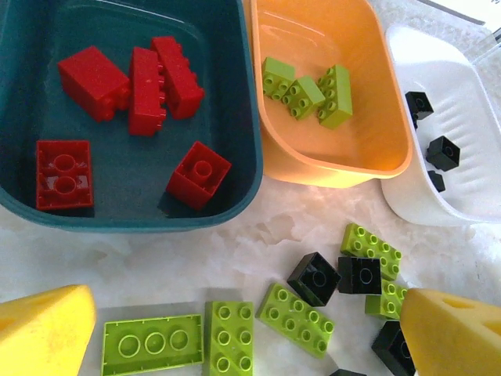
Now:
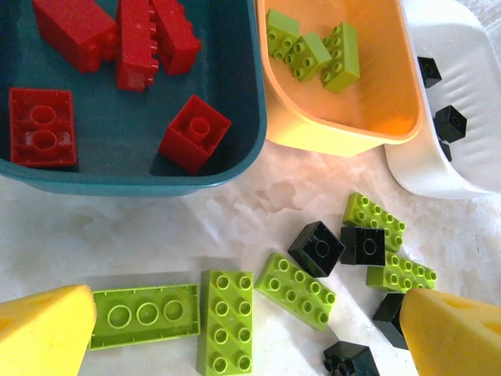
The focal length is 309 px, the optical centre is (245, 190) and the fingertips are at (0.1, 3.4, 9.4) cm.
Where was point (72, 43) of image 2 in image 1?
[90, 98]
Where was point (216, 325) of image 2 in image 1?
[219, 354]
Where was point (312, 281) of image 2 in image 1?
[311, 310]
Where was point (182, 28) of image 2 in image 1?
[187, 79]
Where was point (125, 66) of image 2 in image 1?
[137, 116]
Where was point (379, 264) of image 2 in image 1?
[375, 293]
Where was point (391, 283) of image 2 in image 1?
[388, 311]
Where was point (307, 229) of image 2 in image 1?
[305, 259]
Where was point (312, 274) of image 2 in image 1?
[311, 303]
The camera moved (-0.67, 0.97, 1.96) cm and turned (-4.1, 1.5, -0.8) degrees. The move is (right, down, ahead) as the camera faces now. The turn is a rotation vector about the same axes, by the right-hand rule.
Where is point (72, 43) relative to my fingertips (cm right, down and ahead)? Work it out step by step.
In image 1: (90, 98)
Lens distortion: small
Without the rotation = (90, 98) rotated by (4.1, -1.5, 0.8) degrees = (77, 70)
Shift in y = 70 - 43 = 27 px
Pixels from centre = 70 - 190 = -120 px
Depth = (focal length · move down - pixels from centre · move ahead) / shift = (309 · 0.97 - (-120) · 1.96) / 27 = (299.73 - (-235.2)) / 27 = 534.93 / 27 = 19.8 cm
Right of the camera ≈ -11.2 cm
Down from the camera ≈ -9.6 cm
Offset = (right, down, depth) - fingertips = (-11.2, -9.6, 19.8) - (0.1, 3.4, 9.4) = (-11.3, -13.0, 10.4) cm
Would closing now pinch that exact spot? no
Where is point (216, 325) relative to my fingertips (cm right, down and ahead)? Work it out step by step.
In image 1: (219, 354)
Lens distortion: small
Without the rotation = (219, 354) rotated by (4.1, -1.5, 0.8) degrees = (210, 327)
Shift in x = 210 - 216 = -6 px, too small to triangulate
Estimated depth ≈ 19.3 cm
Right of the camera = (x - centre x) · depth / focal length = (216 - 245) · 19.3 / 309 = -1.8 cm
Down from the camera = (y - centre y) · depth / focal length = (325 - 190) · 19.3 / 309 = 8.4 cm
Offset = (right, down, depth) - fingertips = (-1.8, 8.4, 19.3) - (0.1, 3.4, 9.4) = (-1.9, 5.0, 9.9) cm
Would closing now pinch that exact spot? no
